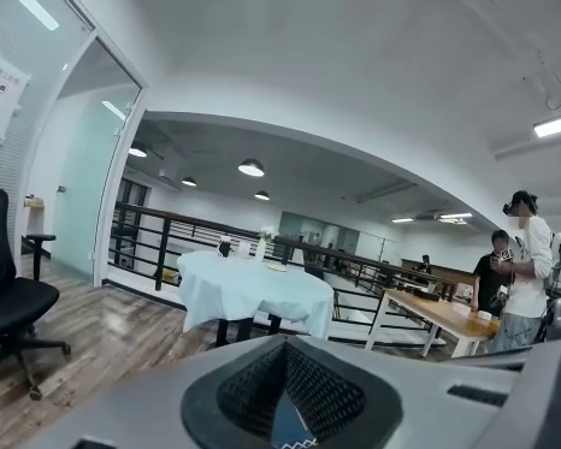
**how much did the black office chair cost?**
i can't tell its price from a photo.

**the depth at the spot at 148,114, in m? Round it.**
The range from the camera to the spot at 148,114 is 1.8 meters.

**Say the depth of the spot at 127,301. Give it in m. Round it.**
The camera is separated from the spot at 127,301 by 1.4 meters.

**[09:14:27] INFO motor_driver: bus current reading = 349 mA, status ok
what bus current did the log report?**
349 mA

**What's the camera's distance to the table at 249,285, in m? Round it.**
The camera depth at the table at 249,285 is 0.8 meters.

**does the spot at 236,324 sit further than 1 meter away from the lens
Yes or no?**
yes

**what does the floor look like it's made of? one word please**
wood

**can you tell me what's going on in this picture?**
it's an indoor space with a cloth-covered round table by a railing, an office chair on the left, and a couple of people standing near another table on the right.

